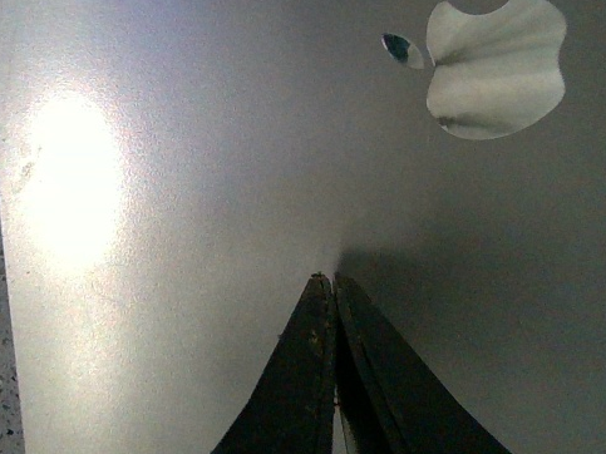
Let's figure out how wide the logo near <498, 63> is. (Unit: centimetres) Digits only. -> 3
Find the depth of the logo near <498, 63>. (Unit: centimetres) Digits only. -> 11
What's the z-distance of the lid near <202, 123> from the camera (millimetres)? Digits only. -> 106
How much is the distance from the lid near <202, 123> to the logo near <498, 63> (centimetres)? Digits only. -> 6
